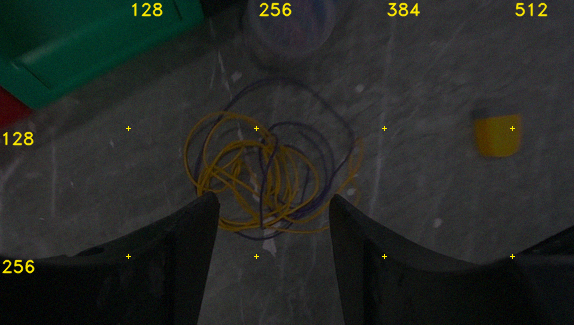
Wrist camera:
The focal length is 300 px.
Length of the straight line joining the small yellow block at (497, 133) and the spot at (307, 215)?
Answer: 8 inches
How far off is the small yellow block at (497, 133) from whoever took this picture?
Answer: 12 inches
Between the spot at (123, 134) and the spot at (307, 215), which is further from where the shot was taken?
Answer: the spot at (307, 215)
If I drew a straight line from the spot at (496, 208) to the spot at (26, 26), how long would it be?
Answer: 18 inches
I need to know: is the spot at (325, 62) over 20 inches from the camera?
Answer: no
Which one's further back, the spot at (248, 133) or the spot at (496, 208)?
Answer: the spot at (496, 208)
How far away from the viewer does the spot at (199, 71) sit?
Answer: 9 inches
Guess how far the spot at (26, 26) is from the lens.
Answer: 8 inches
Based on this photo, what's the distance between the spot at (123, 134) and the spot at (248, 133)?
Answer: 4 inches
